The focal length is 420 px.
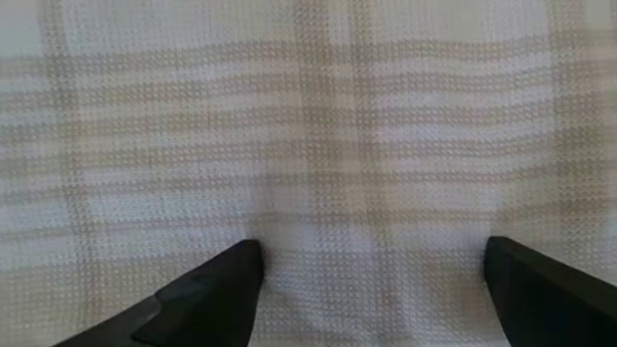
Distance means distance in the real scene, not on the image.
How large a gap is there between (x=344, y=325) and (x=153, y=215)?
2.16 inches

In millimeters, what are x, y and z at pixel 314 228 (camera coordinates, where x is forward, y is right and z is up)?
(104, 2, -13)

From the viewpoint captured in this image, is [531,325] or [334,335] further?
[334,335]

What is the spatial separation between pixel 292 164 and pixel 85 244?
0.183ft

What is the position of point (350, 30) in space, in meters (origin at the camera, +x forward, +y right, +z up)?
(0.103, 0.010, 0.035)

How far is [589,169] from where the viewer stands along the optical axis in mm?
99

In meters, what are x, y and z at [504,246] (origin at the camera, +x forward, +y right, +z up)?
(0.096, 0.046, -0.017)

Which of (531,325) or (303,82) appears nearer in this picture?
(531,325)

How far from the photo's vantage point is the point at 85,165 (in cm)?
10.8

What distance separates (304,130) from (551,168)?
0.06m

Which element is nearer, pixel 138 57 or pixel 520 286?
pixel 520 286

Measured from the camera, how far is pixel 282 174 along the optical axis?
0.343ft

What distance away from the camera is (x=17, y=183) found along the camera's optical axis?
0.356 feet

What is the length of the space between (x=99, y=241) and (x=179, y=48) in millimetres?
52

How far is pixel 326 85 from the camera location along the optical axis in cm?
10.4

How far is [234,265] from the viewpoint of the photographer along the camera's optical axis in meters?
0.09

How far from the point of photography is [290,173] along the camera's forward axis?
104mm

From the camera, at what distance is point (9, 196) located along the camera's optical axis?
108mm

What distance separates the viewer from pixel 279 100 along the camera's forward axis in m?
0.10
